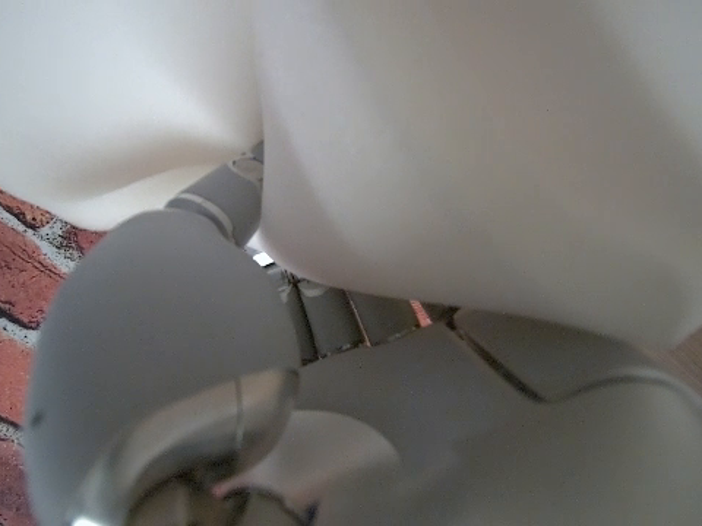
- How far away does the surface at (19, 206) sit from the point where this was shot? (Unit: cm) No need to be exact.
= 24
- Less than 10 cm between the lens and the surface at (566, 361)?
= yes
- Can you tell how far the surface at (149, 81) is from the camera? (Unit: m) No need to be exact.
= 0.11
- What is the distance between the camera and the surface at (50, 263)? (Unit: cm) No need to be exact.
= 25
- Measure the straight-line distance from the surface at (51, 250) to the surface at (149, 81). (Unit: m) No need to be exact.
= 0.24
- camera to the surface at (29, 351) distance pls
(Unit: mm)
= 239
